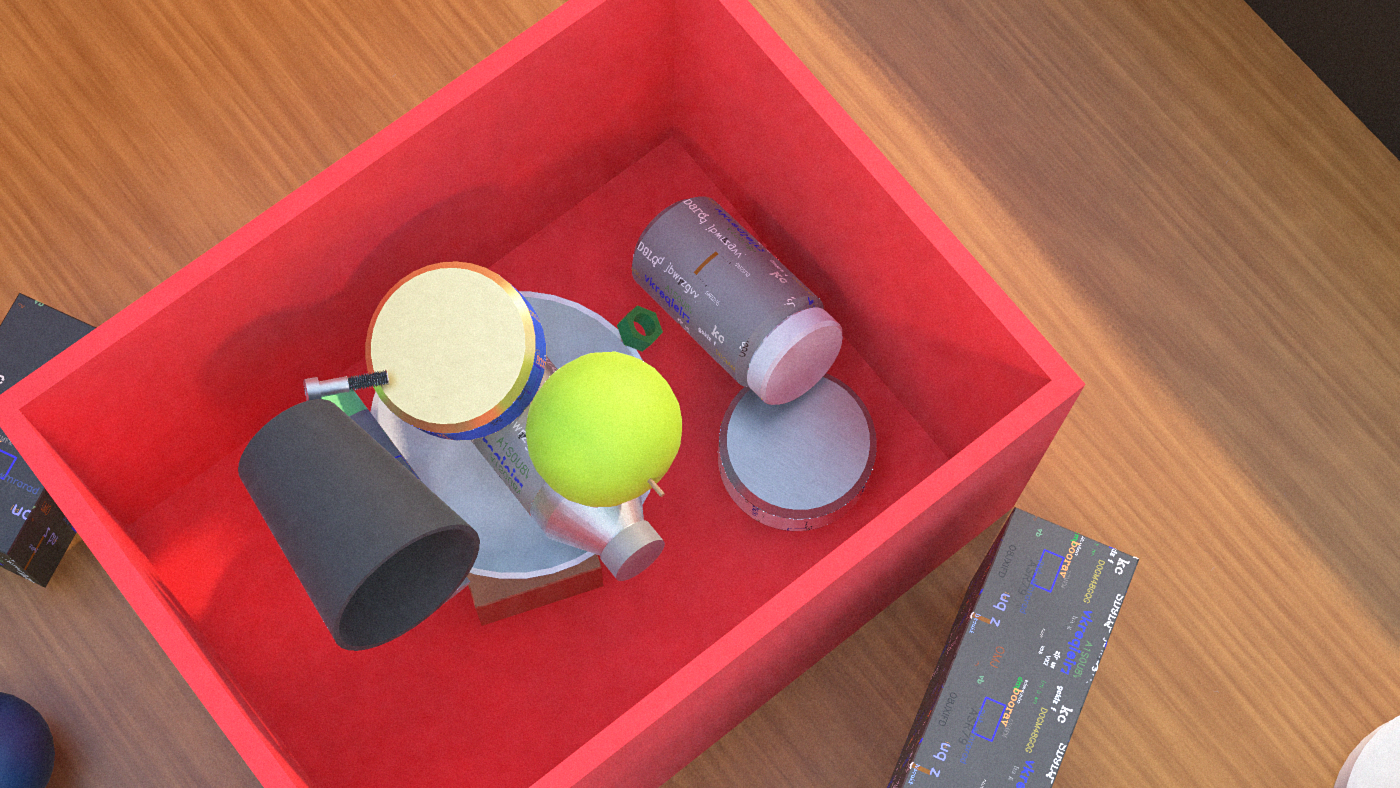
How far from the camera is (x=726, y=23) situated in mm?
1106

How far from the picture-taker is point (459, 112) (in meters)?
1.085

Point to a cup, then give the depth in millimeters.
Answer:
[355,524], 1015 millimeters

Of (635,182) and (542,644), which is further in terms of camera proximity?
(635,182)

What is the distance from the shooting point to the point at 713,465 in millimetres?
1249

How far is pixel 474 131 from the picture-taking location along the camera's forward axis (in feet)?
3.657

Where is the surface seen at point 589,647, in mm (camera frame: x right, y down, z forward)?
(-59, 136, 1217)

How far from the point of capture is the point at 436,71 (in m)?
1.321

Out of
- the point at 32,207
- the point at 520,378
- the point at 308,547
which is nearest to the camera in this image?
the point at 308,547

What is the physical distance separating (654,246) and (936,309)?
0.580ft

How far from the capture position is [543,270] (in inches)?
50.46

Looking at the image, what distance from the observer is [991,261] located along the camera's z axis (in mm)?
1292

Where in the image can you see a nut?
(648, 324)

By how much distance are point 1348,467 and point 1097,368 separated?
148mm

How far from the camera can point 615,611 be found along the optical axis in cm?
122.3

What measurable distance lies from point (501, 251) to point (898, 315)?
242mm

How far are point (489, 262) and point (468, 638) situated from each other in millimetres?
213

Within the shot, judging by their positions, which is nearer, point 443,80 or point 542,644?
point 542,644

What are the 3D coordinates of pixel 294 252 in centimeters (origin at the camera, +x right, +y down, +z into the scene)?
(-19.4, -6.8, 108.8)
